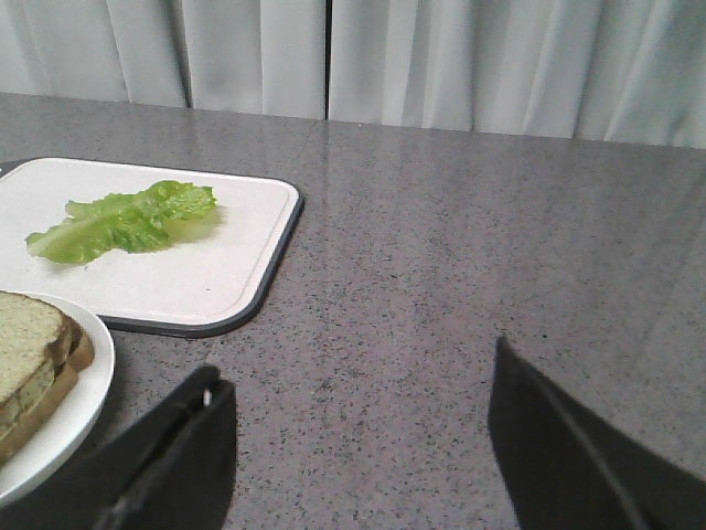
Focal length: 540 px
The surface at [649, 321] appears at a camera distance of 423 mm.
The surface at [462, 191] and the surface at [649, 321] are 237 mm apart.
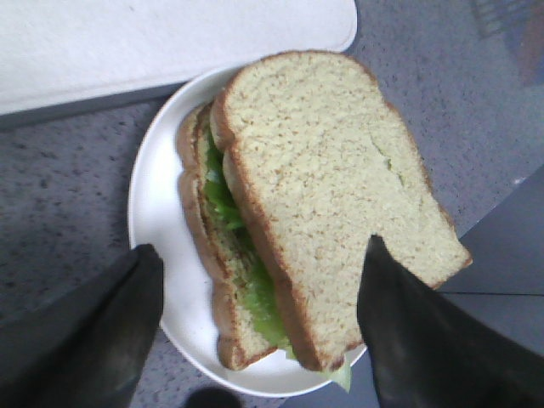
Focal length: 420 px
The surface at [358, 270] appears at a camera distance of 197 mm.
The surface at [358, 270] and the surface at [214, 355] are 83 mm apart.
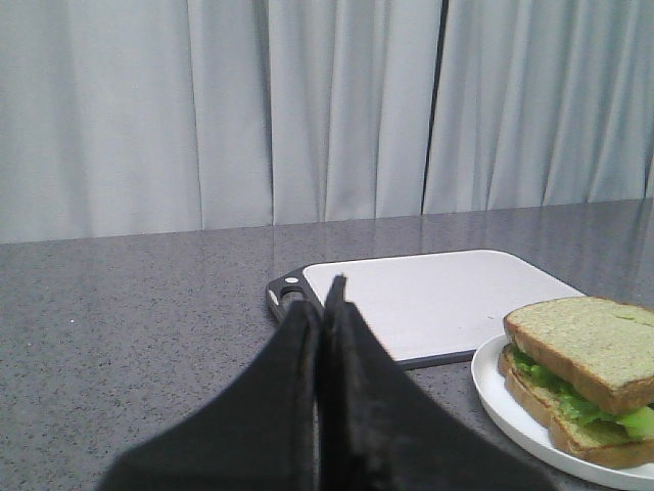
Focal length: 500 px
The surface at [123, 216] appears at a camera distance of 776 mm.
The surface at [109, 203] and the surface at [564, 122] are 811 mm apart.
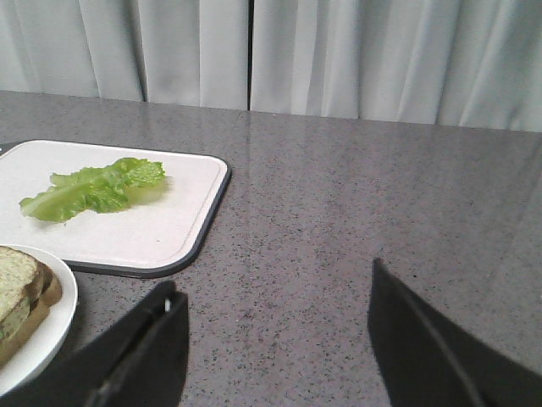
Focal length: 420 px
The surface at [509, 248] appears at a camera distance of 449 mm.
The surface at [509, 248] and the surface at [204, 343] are 335 mm apart.
